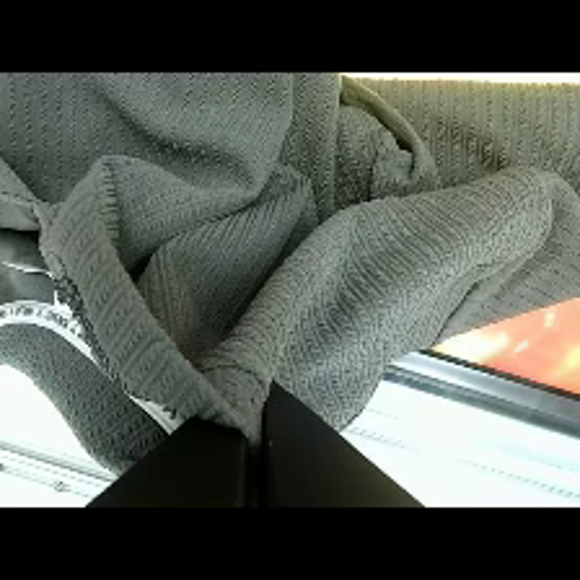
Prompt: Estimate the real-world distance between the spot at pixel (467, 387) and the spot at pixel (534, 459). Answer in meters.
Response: 0.064 m

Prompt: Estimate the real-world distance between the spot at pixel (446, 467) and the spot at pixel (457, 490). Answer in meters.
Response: 0.019 m

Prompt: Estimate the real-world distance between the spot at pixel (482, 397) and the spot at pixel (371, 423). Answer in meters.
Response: 0.068 m

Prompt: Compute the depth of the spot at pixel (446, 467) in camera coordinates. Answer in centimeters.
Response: 37.6 cm

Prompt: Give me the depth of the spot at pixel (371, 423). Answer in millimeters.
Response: 373 mm

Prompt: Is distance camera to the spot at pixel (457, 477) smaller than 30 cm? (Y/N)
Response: N

